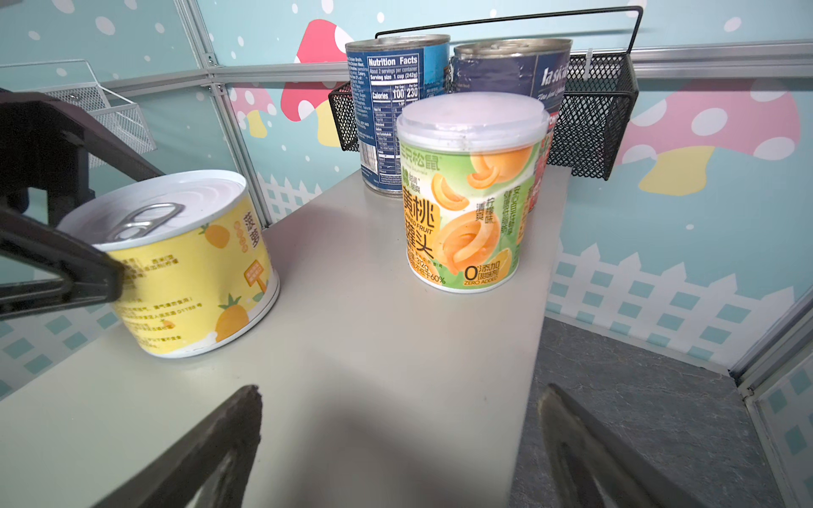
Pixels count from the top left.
How much approach distance remains between the fingertips and the yellow can at x=176, y=225? Answer in cm. Tell me briefly.
Answer:
I'd say 4.7 centimeters.
In the image from the wrist camera, what shift lines the gripper up on the yellow can at x=176, y=225? Answer in cm. Tell me briefly.
Answer:
Just 9.1 centimeters to the left and 4.1 centimeters up.
In the wrist camera image, what side-to-side and up-down translation aligns the tool tip with the basket at x=599, y=99? Answer in cm. Tell me briefly.
Answer:
It needs 19.2 centimeters to the right and 8.0 centimeters up.
Compute the distance along the gripper's forward axis from the finger tips to the basket at x=599, y=99. Answer in cm. Tell me briefly.
Answer:
Looks like 23.2 centimeters.
